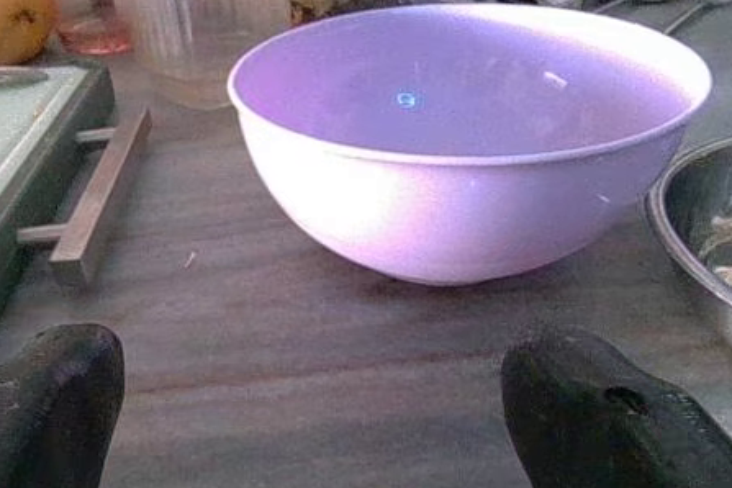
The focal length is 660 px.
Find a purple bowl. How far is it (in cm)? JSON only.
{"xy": [465, 135], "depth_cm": 24.9}
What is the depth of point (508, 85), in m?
0.244
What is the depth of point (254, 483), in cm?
16.2
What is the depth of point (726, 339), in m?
0.179
